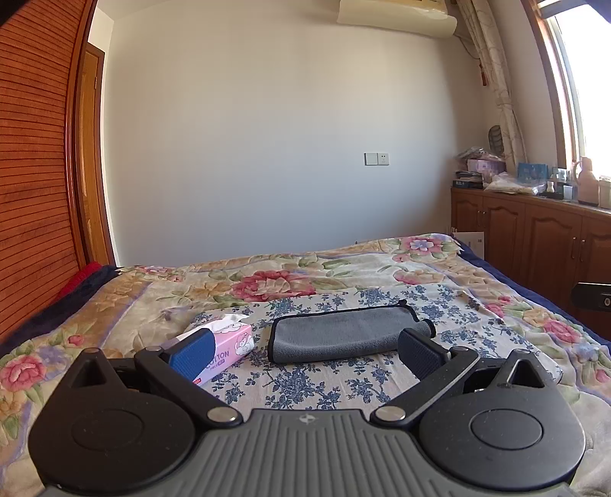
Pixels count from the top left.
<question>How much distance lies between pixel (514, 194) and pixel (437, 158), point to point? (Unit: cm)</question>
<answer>Somewhere around 73 centimeters.</answer>
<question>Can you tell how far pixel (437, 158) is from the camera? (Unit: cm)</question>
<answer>Its depth is about 183 centimeters.</answer>
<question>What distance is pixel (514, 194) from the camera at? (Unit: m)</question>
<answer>Somewhere near 1.24 meters.</answer>
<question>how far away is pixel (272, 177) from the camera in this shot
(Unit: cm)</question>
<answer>Close to 178 centimeters.</answer>
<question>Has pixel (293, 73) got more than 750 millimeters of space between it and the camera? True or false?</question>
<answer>true</answer>
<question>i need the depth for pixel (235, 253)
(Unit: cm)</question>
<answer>Roughly 189 centimeters.</answer>
